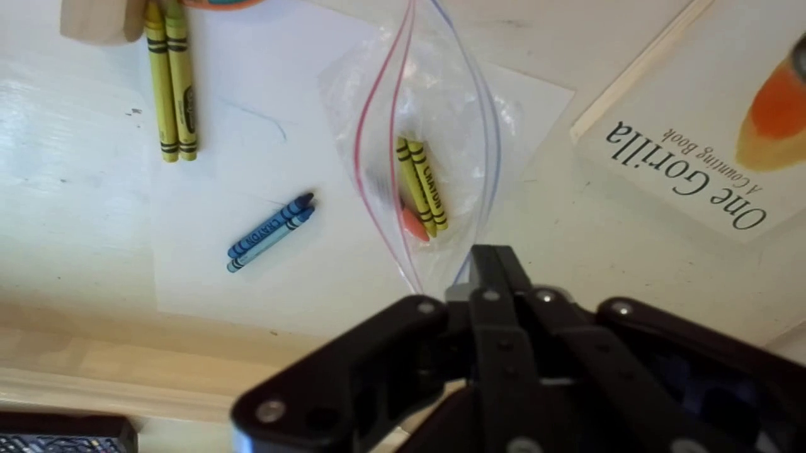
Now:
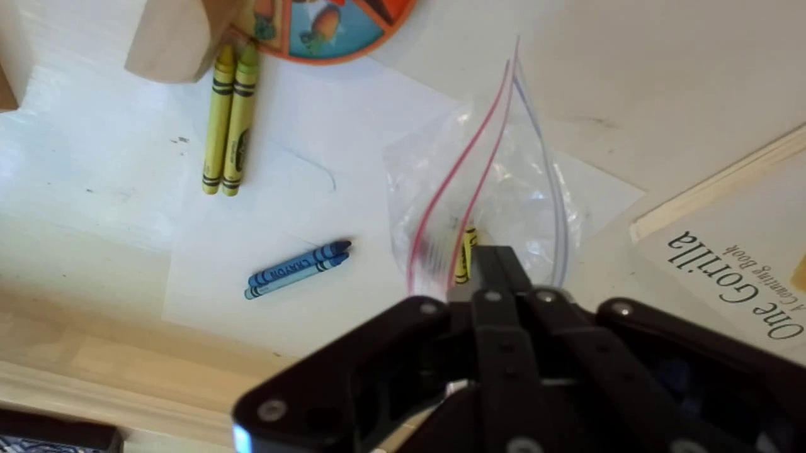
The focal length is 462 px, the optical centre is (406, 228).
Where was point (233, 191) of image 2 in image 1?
[191, 155]
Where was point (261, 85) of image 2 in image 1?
[191, 38]
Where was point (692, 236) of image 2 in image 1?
[627, 127]
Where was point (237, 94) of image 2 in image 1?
[171, 51]
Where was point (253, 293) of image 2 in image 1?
[235, 265]
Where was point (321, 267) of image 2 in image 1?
[291, 224]
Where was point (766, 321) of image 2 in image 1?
[726, 210]
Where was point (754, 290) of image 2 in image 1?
[705, 177]
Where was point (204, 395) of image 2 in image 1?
[210, 383]
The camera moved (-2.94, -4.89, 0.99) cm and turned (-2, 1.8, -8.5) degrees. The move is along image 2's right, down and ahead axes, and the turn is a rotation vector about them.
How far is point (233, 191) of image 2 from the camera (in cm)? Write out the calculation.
In image 1: (191, 155)
Lens distortion: small
With the camera's turn undone = (191, 155) rotated by (2, -1.8, 8.5) degrees = (186, 104)
Shift in y = 104 - 191 = -87 px
Pixels from centre = 104 - 228 = -124 px
Depth = (focal length * move down - pixels from centre * move ahead) / shift = (462 * (-4.89) - (-124) * 0.99) / (-87) = (-2259.18 - (-122.76)) / (-87) = -2136.42 / (-87) = 24.6 cm
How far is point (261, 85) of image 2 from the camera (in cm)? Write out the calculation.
In image 1: (191, 38)
Lens distortion: small
With the camera's turn undone = (191, 38) rotated by (2, -1.8, 8.5) degrees = (202, -16)
Shift in y = -16 - 85 = -101 px
Pixels from centre = -16 - 228 = -244 px
Depth = (focal length * move down - pixels from centre * move ahead) / shift = (462 * (-4.89) - (-244) * 0.99) / (-101) = (-2259.18 - (-241.56)) / (-101) = -2017.62 / (-101) = 20.0 cm
